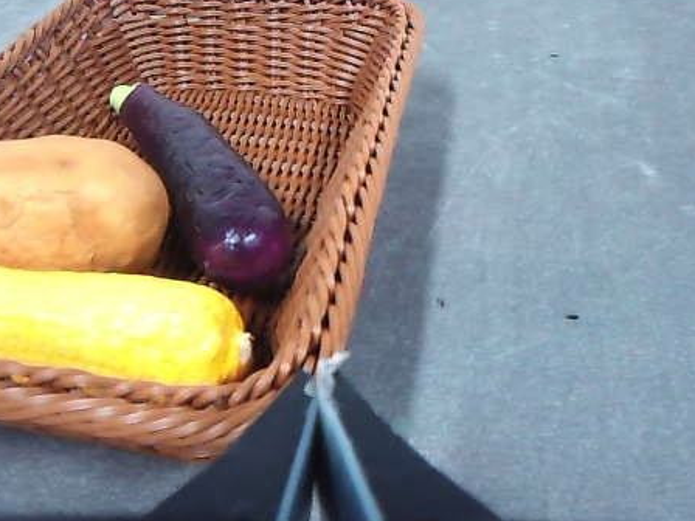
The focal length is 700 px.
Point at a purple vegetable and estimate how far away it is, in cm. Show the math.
Position in the image: (230, 216)
Edges: (170, 199), (244, 160)
Size in pixels = √((244 − 170)² + (199 − 160)²) = 84 px
Actual size ≈ 3.3 cm
Distance from the camera = focal length × actual size / size in pixels = 700 × 3.3 / 84 = 27.5 cm
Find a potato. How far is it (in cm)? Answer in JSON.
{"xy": [55, 200], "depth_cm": 24.1}
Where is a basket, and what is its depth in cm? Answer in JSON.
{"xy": [300, 72], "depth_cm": 39.9}
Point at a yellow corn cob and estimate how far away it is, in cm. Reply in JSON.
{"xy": [148, 327], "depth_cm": 21.3}
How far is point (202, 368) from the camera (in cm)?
21.2
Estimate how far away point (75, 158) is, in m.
0.251
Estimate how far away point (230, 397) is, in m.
0.178
